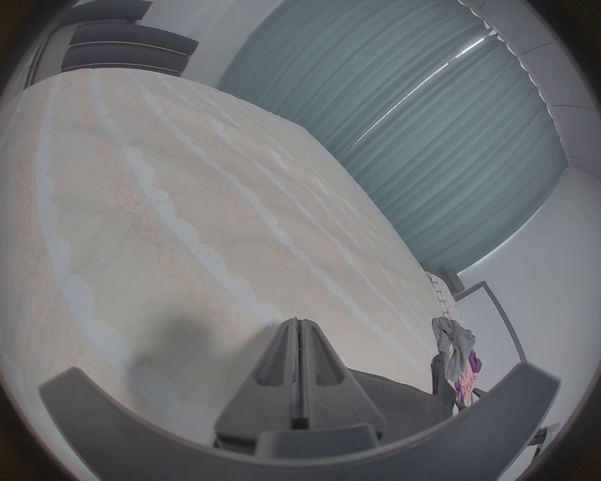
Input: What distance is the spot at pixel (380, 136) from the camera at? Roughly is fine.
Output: The camera is 115 cm from the spot at pixel (380, 136).
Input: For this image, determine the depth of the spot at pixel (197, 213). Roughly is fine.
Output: Close to 11 cm.
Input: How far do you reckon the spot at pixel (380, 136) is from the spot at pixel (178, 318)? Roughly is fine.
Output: It comes to 161 cm.
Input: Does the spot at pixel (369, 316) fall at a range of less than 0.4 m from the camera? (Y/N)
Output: Y
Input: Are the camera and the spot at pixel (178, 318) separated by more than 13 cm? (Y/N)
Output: N
